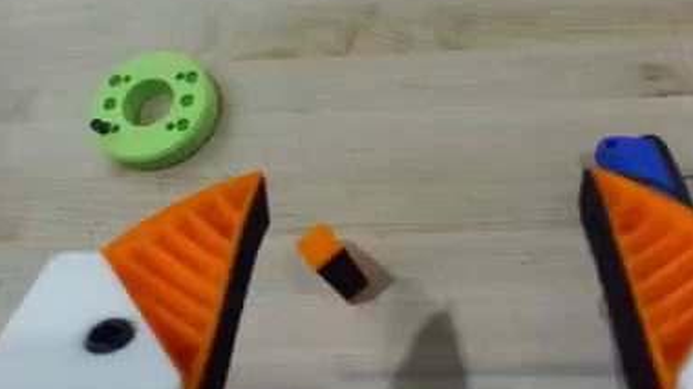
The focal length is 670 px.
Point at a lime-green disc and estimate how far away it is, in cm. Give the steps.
Position in the image: (145, 143)
Edges: (90, 110), (220, 110)
Apparent size = 220 - 90 = 130 px
Actual size ~ 9.3 cm
Depth = focal length * actual size / apparent size = 670 * 9.3 / 130 = 47.9 cm
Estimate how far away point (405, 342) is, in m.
0.40
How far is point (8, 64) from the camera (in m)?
0.53
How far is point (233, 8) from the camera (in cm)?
52.4
